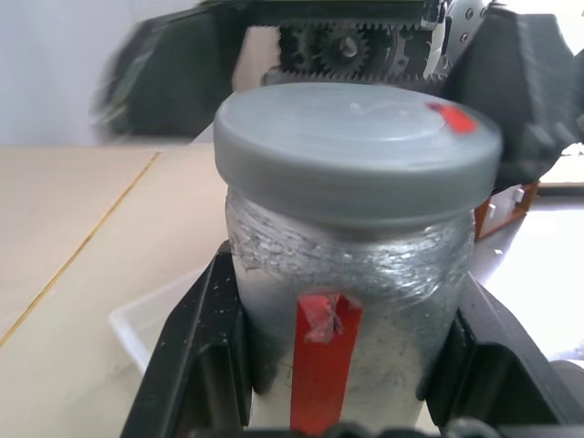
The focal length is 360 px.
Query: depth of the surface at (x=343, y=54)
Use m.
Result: 0.107m.
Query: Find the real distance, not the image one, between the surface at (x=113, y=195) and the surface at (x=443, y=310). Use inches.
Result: Best guess: 20.1in.
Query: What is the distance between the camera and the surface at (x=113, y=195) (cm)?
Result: Its depth is about 49.0cm.
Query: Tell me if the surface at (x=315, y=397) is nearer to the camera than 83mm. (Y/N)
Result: Y
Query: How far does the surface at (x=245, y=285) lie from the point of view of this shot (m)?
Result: The surface at (x=245, y=285) sits about 0.064m away.
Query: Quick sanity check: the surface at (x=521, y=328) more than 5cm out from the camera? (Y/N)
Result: Y
